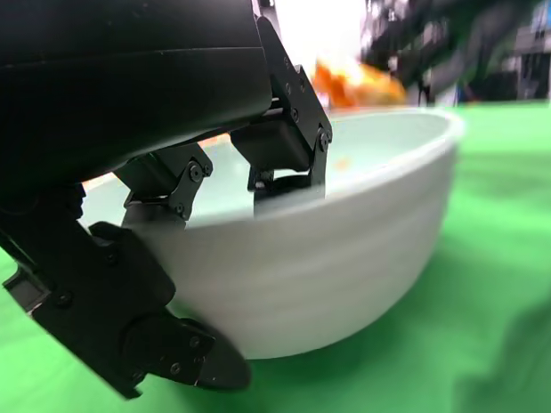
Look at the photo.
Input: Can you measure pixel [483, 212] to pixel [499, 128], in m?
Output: 0.256 meters
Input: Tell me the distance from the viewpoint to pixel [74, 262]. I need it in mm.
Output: 64 millimeters
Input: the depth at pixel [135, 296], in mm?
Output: 73 millimeters
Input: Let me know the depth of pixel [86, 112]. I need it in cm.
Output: 4.9 centimeters
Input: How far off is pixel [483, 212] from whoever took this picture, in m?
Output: 0.277 meters
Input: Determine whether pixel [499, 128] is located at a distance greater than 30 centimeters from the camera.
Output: yes
